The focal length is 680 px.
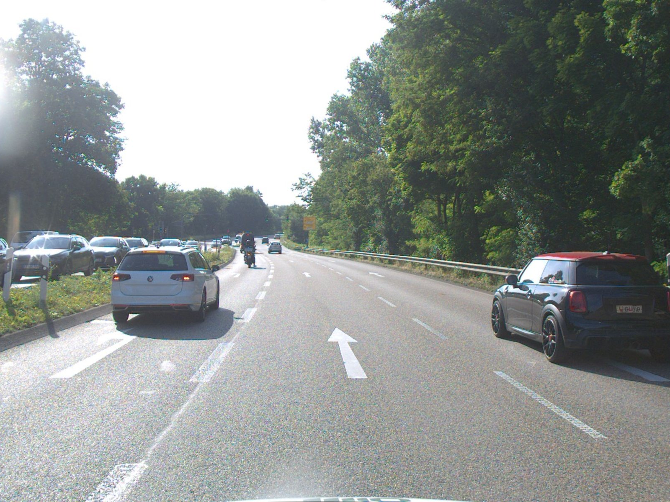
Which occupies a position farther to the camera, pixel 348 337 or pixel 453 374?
pixel 348 337

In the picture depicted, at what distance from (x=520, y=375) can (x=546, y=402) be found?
1.53 meters

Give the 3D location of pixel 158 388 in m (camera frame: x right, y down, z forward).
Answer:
(-1.92, 1.43, 7.30)

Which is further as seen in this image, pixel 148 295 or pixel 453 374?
pixel 148 295

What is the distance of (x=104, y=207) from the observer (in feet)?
244

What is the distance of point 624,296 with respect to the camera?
798 centimetres

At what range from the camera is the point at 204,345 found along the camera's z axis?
10.4 metres

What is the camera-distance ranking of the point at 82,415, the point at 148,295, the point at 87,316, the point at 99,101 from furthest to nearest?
1. the point at 99,101
2. the point at 87,316
3. the point at 148,295
4. the point at 82,415

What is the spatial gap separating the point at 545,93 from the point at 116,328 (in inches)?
645

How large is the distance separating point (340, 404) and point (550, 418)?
1.95 m

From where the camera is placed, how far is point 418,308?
55.0 ft

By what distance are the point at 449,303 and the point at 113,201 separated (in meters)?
64.2

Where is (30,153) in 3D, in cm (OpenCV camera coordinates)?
(-2155, -659, 4737)

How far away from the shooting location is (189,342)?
421 inches

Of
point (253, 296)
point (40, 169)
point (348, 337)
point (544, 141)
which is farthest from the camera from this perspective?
point (40, 169)

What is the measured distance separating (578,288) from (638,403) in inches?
88.0

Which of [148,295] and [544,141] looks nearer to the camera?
[148,295]

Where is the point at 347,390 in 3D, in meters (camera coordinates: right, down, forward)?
(0.13, 1.43, 7.26)

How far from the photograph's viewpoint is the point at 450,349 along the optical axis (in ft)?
33.2

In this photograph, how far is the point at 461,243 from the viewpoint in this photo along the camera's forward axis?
127ft

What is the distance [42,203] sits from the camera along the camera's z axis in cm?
5790

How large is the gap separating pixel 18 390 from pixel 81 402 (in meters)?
1.16

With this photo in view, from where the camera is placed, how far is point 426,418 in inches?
245
